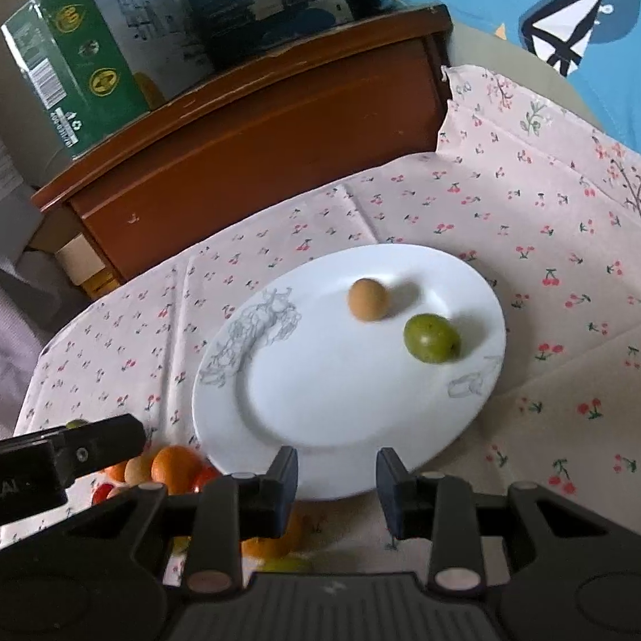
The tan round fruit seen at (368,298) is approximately 1.1 inches in width.
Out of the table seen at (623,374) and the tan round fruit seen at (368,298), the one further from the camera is the tan round fruit.
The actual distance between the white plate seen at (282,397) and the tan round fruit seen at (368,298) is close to 3.2 inches.
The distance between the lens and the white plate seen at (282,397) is 10.1 inches.
